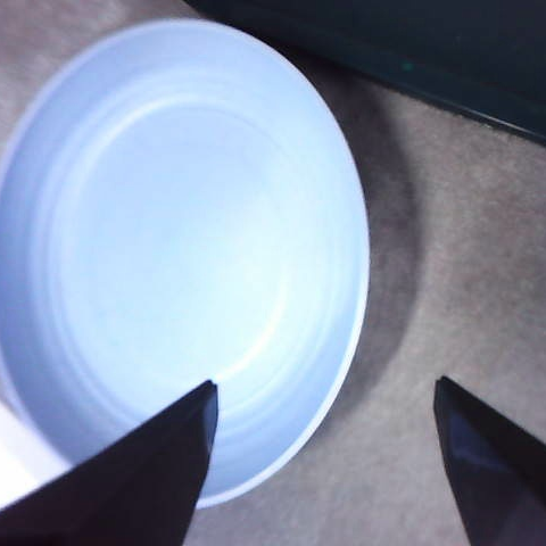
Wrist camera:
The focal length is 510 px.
The fingertips would draw even with the plate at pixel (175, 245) after a forward move of 12.6 centimeters.
To line up with the plate, the gripper must shift left.
